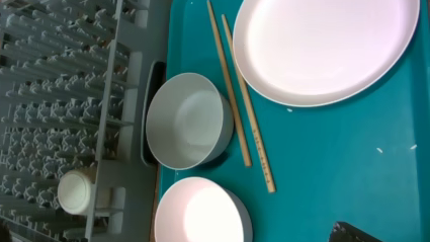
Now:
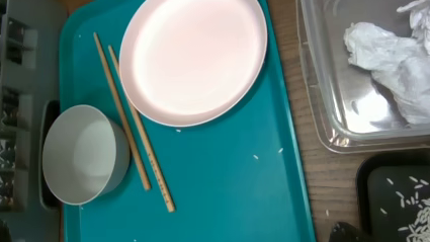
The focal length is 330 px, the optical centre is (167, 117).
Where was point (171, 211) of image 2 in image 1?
[271, 192]
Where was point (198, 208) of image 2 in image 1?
[302, 193]
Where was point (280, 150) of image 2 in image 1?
[413, 147]
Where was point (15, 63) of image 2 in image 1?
[129, 22]
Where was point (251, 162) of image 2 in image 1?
[373, 155]
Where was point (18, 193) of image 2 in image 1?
[122, 146]
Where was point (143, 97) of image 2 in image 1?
[254, 71]
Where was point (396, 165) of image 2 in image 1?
out of view
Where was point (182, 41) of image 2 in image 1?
[307, 13]
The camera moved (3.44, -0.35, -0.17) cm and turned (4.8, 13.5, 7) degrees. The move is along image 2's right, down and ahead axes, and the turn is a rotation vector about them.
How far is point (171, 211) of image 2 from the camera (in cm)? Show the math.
Same point in image 1: (271, 192)
Lens distortion: small
Corrected for the turn = (271, 192) rotated by (-4.8, -13.5, -7) degrees = (201, 209)
Shift in x = 201 - 171 = 30 px
Pixels from centre = 201 - 167 = 34 px
Depth = (focal length · move right - pixels from centre · move ahead) / shift = (330 · 3.44 - 34 · (-0.17)) / 30 = (1135.2 - (-5.78)) / 30 = 1140.98 / 30 = 38.0 cm
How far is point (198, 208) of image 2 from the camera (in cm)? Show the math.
Same point in image 1: (302, 193)
Lens distortion: small
Corrected for the turn = (302, 193) rotated by (-4.8, -13.5, -7) degrees = (229, 205)
Shift in x = 229 - 198 = 31 px
Pixels from centre = 229 - 167 = 62 px
Depth = (focal length · move right - pixels from centre · move ahead) / shift = (330 · 3.44 - 62 · (-0.17)) / 31 = (1135.2 - (-10.54)) / 31 = 1145.74 / 31 = 37.0 cm
